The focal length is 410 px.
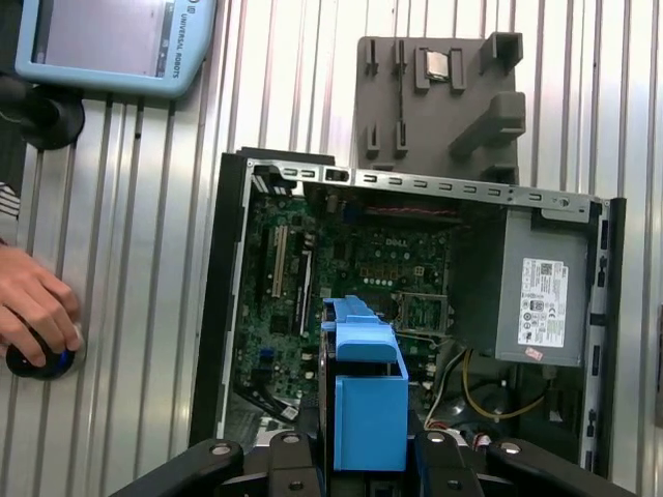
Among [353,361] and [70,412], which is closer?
[353,361]

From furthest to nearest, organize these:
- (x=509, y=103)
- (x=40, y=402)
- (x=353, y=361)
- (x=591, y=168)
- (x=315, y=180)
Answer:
1. (x=591, y=168)
2. (x=40, y=402)
3. (x=509, y=103)
4. (x=315, y=180)
5. (x=353, y=361)

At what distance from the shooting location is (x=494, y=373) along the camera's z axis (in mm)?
516

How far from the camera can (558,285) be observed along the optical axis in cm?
37.0

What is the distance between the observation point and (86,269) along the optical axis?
1.688 feet

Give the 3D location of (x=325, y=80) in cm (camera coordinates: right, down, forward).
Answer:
(-0.4, -22.7, 53.8)

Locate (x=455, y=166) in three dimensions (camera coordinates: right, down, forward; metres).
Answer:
(0.163, -0.113, 0.530)

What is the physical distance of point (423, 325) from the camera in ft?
1.649

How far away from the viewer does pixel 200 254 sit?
0.520 metres

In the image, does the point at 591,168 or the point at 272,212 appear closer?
the point at 272,212

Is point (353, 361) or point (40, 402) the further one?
point (40, 402)

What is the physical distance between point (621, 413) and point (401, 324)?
1.039ft

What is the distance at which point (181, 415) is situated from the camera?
0.508 meters

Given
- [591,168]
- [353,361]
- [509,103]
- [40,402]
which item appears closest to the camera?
[353,361]

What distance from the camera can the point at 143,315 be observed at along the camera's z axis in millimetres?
514

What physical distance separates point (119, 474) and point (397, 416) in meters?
0.529

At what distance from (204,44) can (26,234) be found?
32.8cm

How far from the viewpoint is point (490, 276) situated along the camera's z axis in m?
0.394

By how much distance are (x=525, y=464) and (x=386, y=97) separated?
0.500 m

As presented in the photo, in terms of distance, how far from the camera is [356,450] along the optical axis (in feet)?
0.368

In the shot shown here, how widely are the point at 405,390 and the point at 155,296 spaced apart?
0.467m

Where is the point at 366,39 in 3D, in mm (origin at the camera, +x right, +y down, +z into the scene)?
(47, -269, 516)

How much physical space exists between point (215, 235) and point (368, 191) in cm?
13.7
